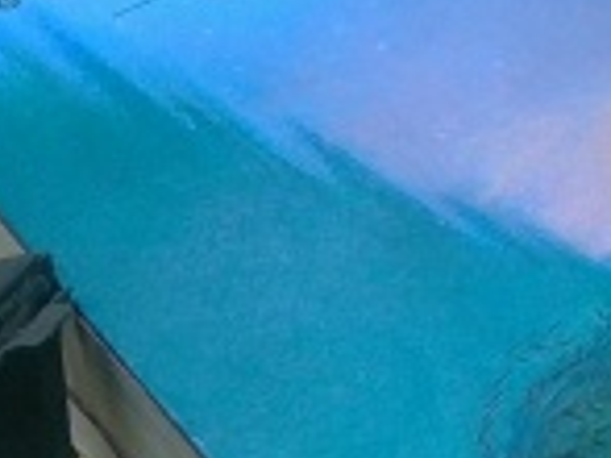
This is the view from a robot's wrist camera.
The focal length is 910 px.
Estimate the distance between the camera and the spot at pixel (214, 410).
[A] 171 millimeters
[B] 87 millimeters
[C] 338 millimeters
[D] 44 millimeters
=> B
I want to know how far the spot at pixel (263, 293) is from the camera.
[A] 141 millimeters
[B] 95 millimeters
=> B
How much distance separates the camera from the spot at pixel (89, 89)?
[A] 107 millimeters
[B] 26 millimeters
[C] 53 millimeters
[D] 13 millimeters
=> A
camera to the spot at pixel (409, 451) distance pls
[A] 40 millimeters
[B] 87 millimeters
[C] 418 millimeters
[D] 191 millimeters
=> B
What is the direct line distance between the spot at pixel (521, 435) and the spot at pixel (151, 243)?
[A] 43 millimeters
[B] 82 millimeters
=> A
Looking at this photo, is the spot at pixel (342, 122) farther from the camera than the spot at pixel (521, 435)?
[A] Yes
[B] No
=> A
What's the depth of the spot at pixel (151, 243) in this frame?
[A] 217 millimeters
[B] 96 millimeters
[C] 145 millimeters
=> B
